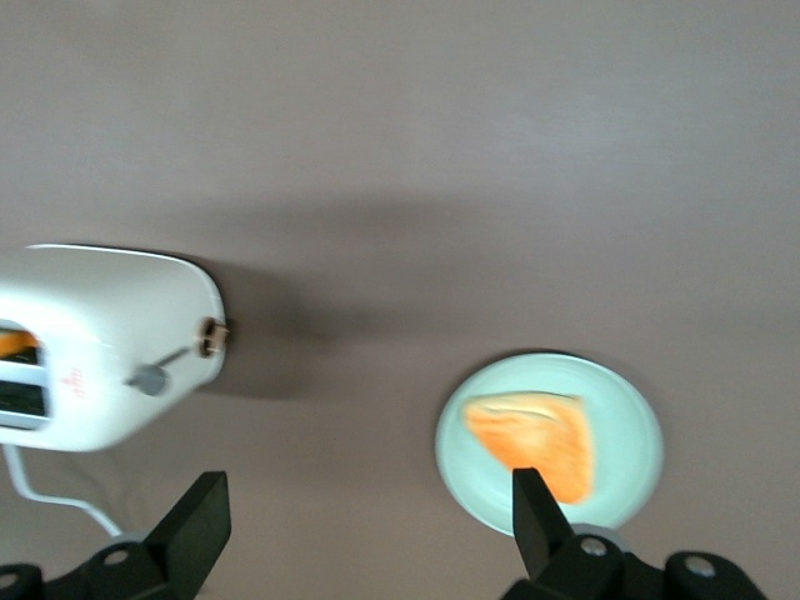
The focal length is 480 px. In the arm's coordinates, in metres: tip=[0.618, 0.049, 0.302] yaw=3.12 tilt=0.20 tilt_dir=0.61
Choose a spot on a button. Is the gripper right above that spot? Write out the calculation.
Button: at (154, 381)
Where the gripper would land: (449, 277)
Gap right in the image: about -0.206 m
Gap up in the image: about -0.050 m
Image right, in the arm's axes = (cos(yaw), sin(yaw)) = (cos(3.12), sin(3.12)) = (-1.000, 0.022)
Image up, in the arm's axes = (-sin(yaw), cos(yaw)) = (-0.022, -1.000)
Move = gap right * image right + gap up * image up = -0.206 * (-1.000, 0.022) + (-0.050) * (-0.022, -1.000) = (0.207, 0.045) m
New position = tip + move = (0.618, 0.049) + (0.207, 0.045) = (0.825, 0.094) m
Length of the move = sqrt(0.207^2 + 0.045^2) = 0.212 m
Lined up (within 0.02 m)? 0.212 >= 0.02, so no
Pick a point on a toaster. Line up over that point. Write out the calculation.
Toaster: at (114, 344)
Where the gripper would land: (449, 277)
Gap right in the image: about -0.229 m
Gap up in the image: about -0.020 m
Image right, in the arm's axes = (cos(yaw), sin(yaw)) = (cos(3.12), sin(3.12)) = (-1.000, 0.022)
Image up, in the arm's axes = (-sin(yaw), cos(yaw)) = (-0.022, -1.000)
Move = gap right * image right + gap up * image up = -0.229 * (-1.000, 0.022) + (-0.020) * (-0.022, -1.000) = (0.229, 0.015) m
New position = tip + move = (0.618, 0.049) + (0.229, 0.015) = (0.847, 0.064) m
Length of the move = sqrt(0.229^2 + 0.015^2) = 0.229 m
Already lined up (within 0.02 m)? 0.229 >= 0.02, so no
